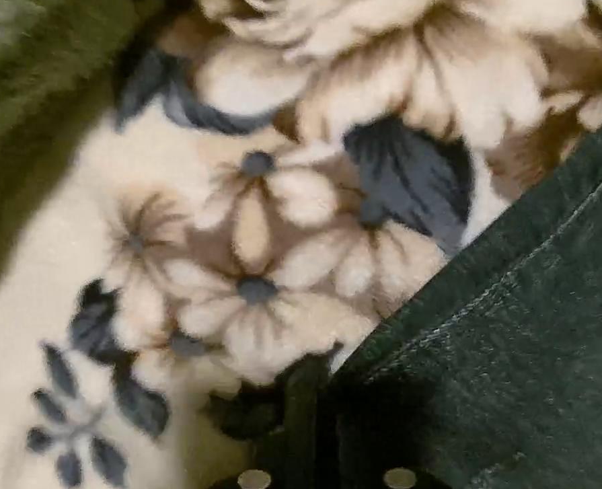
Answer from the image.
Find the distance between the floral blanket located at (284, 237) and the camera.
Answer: around 14.8 cm
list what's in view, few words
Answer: Flower-print fabric, dark green stitched material, olive-green fuzzy fabric, dark gripper parts
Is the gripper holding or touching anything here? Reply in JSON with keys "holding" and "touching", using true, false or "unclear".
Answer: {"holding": "unclear", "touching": "unclear"}
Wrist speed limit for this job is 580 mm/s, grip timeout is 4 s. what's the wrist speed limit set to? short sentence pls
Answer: The wrist speed limit is 580 mm/s.
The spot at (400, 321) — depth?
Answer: around 13.9 cm
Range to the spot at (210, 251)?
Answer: around 15.1 cm
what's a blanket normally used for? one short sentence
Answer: It's used to keep someone warm, usually in bed or on a sofa.
